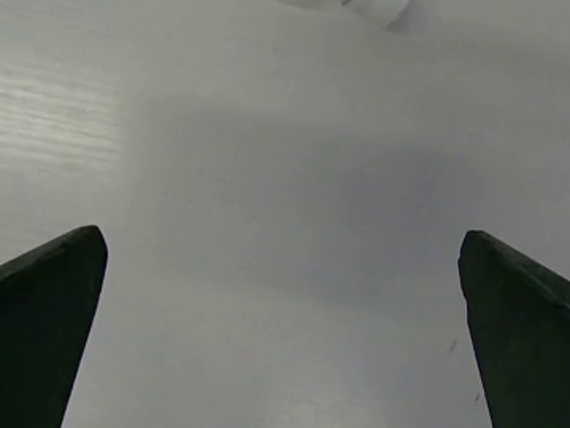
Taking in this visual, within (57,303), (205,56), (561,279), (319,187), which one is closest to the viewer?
(561,279)

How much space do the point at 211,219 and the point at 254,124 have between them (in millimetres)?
51

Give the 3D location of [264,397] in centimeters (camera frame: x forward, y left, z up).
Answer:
(32.8, 1.0, -9.3)

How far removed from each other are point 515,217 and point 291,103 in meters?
0.136

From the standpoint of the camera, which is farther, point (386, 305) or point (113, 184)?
point (386, 305)

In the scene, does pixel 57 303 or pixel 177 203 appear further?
pixel 177 203

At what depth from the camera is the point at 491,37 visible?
12.27 inches

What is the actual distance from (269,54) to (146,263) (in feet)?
0.384

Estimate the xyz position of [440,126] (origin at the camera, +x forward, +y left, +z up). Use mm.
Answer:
(316, -80, 45)

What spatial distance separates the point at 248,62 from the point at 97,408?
0.606ft

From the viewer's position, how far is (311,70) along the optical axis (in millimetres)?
301

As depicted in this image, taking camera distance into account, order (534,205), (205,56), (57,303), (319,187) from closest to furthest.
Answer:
(57,303) → (205,56) → (319,187) → (534,205)

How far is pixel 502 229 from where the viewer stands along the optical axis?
0.332 metres

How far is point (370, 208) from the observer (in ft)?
1.044

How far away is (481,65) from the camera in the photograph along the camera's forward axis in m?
0.314

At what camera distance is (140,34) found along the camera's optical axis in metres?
0.285

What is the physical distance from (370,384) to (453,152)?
130 mm

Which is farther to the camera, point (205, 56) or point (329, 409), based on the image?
point (329, 409)

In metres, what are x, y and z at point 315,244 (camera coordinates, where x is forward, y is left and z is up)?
(0.317, -0.015, -0.015)

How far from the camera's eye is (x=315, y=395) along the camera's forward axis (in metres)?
0.332

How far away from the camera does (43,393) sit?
12.3 cm

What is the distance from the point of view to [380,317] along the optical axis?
1.083 ft

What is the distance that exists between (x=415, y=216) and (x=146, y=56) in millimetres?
156
